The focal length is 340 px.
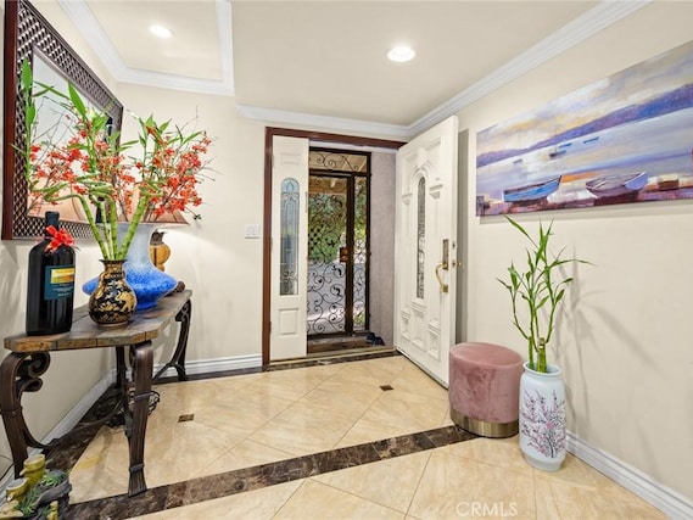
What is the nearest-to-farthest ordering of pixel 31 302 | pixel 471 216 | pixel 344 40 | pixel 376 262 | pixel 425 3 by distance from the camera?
pixel 31 302 < pixel 425 3 < pixel 344 40 < pixel 471 216 < pixel 376 262

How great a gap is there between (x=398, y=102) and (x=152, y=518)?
121 inches

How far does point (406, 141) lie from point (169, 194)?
252 cm

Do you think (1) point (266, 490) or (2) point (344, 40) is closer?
(1) point (266, 490)

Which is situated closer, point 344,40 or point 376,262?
point 344,40

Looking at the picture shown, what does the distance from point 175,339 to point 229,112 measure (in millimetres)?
2042

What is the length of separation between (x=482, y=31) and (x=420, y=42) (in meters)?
0.34

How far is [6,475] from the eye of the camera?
149 centimetres

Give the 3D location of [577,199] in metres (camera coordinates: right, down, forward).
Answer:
(1.22, -0.32, 1.78)

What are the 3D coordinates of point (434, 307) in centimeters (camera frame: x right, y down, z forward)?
(74, 40, 284)

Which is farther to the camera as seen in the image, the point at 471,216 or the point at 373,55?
the point at 471,216

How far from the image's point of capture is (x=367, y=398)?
8.27 feet

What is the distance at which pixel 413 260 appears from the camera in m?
3.27

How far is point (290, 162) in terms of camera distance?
10.6 ft

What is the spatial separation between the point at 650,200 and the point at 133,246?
2.60 m

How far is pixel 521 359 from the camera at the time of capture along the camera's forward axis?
6.84ft

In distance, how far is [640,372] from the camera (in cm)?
155

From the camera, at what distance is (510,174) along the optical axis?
2209mm

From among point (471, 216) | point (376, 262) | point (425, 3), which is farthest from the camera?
point (376, 262)

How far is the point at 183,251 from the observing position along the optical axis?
2.94m

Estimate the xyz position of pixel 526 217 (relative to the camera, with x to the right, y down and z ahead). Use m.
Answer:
(1.14, -0.27, 2.14)

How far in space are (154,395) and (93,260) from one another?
1.05 meters

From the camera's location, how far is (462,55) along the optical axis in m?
2.12
